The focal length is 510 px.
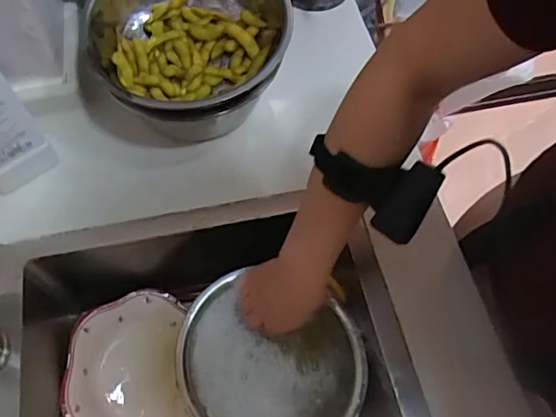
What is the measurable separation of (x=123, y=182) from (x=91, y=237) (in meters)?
0.078

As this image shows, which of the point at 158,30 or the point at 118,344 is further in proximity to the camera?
the point at 118,344

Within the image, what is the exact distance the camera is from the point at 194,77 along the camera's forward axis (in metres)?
0.545

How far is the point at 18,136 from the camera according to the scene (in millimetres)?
502

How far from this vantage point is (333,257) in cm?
49.3

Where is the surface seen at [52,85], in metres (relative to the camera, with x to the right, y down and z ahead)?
(-0.273, -0.149, 0.571)

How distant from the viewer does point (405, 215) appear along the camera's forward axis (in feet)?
1.465

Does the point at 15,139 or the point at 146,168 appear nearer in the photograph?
the point at 15,139

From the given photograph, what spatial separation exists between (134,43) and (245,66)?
130mm

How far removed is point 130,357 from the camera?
2.100 feet

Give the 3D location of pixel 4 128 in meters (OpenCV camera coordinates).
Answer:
(-0.278, -0.081, 0.479)

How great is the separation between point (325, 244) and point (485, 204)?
239 millimetres

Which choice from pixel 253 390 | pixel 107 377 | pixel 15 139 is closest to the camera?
pixel 15 139

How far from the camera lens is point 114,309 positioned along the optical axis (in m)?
0.646

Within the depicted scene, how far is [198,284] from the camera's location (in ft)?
2.312

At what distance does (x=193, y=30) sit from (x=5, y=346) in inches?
15.76

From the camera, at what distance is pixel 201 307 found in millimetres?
562

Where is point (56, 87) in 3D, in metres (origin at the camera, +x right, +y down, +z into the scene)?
(-0.269, -0.146, 0.574)

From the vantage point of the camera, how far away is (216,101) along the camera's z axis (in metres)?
0.474

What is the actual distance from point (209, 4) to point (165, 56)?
83mm

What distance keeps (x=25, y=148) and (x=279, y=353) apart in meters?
0.358

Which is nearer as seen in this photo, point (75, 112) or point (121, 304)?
point (75, 112)

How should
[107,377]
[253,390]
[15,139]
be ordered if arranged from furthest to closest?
[107,377], [253,390], [15,139]
